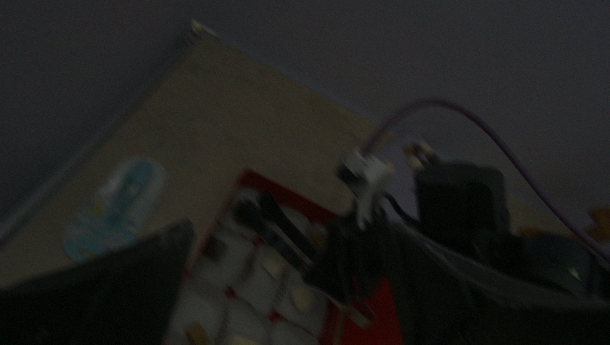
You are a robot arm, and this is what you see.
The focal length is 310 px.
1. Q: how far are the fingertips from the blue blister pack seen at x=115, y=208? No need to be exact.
35 centimetres.
